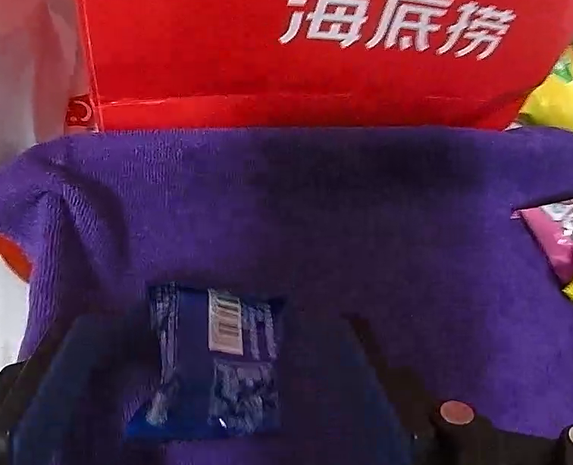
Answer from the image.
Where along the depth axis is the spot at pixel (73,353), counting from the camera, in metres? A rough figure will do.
0.09 m.
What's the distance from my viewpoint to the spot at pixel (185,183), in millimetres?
175 mm.
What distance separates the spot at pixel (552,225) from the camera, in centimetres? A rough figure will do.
21 cm.
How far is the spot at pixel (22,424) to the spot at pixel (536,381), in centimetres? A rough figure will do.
21 cm.
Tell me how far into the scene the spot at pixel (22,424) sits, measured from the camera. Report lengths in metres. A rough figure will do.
0.07 m.
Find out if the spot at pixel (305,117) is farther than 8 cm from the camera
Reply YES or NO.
YES.
